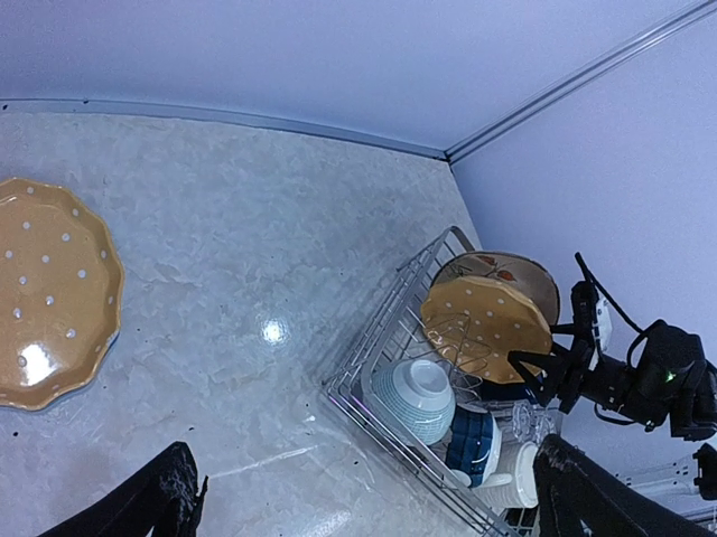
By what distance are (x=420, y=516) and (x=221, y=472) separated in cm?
29.2

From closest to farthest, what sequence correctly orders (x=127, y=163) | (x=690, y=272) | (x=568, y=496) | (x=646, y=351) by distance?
(x=568, y=496), (x=646, y=351), (x=127, y=163), (x=690, y=272)

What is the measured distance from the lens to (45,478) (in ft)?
0.72

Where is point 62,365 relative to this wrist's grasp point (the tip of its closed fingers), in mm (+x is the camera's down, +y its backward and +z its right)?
(27, -157, -242)

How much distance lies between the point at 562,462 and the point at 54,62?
51.5 centimetres

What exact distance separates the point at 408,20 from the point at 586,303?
0.41m

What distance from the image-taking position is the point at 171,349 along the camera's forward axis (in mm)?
345

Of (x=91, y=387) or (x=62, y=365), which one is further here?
(x=91, y=387)

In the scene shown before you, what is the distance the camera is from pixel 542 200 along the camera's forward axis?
80.1 centimetres

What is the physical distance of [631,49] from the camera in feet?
1.94

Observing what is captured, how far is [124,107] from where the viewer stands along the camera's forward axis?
394mm

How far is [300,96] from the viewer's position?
0.55 meters

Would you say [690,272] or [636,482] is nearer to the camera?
[636,482]

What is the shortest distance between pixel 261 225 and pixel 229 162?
9.2 centimetres

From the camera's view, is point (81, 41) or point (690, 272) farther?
point (690, 272)

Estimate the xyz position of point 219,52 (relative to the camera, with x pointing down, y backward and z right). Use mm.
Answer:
(-259, -403, -167)

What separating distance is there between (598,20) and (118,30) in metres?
0.73

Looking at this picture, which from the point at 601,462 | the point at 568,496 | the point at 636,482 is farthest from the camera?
the point at 601,462

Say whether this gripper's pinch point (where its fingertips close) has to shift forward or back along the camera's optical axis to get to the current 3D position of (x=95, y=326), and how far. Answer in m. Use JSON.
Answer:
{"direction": "forward", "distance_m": 0.187}

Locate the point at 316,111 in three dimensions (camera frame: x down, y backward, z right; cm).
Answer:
(-25.4, -60.1, -6.9)

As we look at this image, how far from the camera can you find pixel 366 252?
58.1cm

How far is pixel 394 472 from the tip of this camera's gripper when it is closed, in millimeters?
429

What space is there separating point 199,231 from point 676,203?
2.698 feet

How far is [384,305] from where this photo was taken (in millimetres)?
557

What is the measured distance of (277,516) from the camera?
34.6 centimetres

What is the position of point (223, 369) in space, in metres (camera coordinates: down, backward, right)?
(0.101, -0.374, -0.137)

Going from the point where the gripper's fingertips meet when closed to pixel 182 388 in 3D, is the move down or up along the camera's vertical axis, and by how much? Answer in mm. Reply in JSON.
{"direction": "down", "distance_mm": 63}
